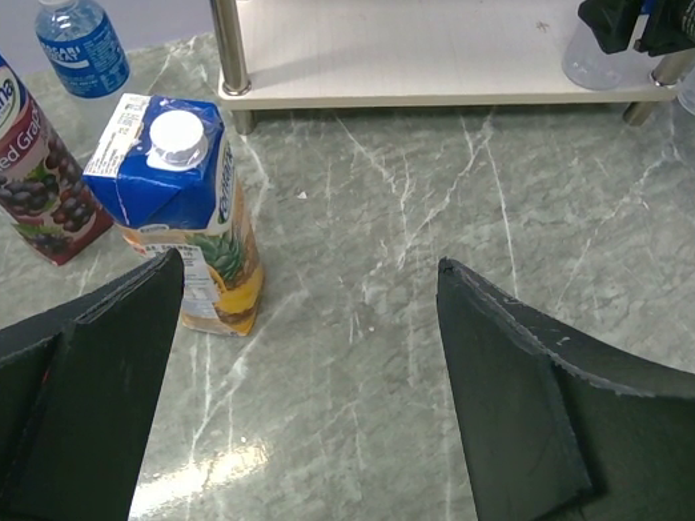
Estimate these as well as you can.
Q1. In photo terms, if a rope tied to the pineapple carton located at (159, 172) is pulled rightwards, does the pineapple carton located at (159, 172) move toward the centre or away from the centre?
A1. toward the centre

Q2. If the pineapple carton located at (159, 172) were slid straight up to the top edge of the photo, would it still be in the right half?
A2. no

